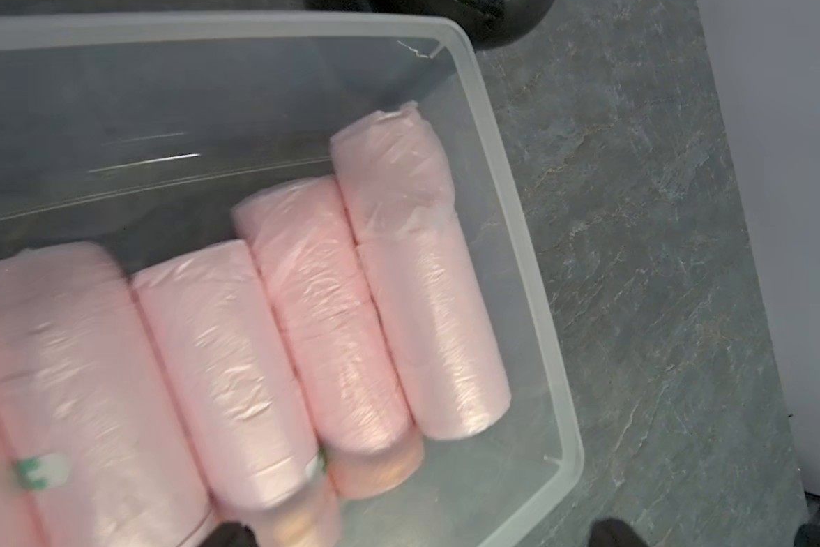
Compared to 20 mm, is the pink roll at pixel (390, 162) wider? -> Yes
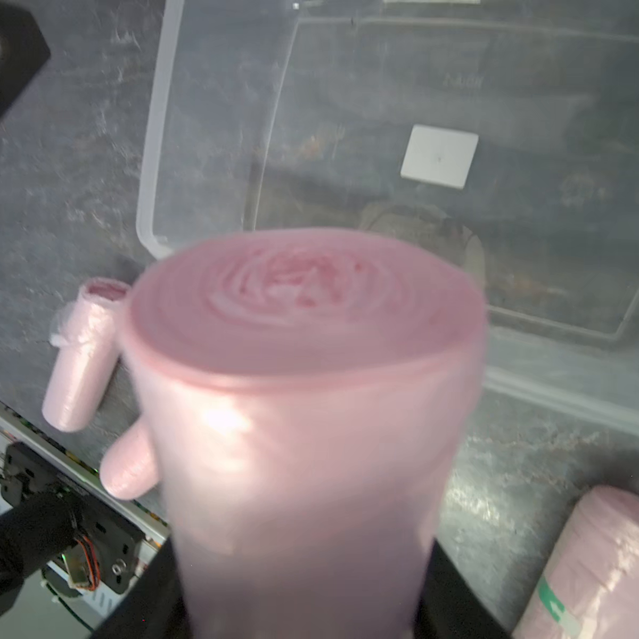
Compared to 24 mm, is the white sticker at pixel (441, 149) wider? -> Yes
